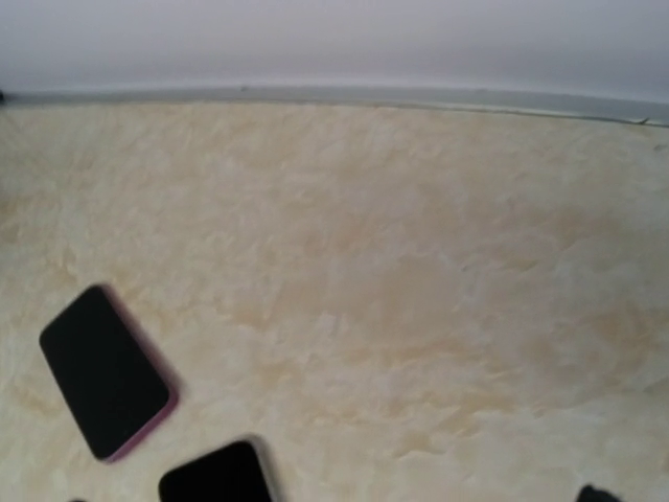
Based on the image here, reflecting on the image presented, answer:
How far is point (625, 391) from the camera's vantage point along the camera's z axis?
0.26 metres

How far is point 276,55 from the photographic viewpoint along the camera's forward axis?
1.595 ft

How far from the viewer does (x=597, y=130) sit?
1.197 feet

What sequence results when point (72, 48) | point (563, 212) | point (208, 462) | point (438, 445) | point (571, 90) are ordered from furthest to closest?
point (72, 48) > point (571, 90) > point (563, 212) > point (208, 462) > point (438, 445)

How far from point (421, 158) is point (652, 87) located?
0.19 metres

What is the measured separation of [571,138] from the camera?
0.37 metres

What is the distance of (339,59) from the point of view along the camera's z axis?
464 millimetres

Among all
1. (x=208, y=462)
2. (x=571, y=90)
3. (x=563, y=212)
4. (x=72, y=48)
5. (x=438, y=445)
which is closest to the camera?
(x=438, y=445)

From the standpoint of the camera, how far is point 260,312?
0.36 m

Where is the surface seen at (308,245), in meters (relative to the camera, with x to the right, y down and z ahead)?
(-0.015, -0.004, 0.383)

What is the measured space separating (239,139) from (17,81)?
0.45 meters

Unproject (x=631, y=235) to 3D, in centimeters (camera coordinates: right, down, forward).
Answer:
(19.2, -1.0, 31.2)

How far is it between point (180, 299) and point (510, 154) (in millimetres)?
267

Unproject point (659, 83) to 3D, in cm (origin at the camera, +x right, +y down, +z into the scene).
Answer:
(25.2, -12.8, 35.9)

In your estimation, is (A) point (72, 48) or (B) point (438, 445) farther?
(A) point (72, 48)

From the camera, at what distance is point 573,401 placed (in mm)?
270

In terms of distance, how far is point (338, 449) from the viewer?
0.969 feet

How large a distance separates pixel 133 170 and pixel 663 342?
0.46 meters

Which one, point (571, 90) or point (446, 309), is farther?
point (571, 90)

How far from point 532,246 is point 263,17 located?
11.90 inches

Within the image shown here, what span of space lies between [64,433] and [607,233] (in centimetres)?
40.0

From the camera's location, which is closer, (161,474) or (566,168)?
(161,474)

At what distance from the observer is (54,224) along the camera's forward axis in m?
0.49
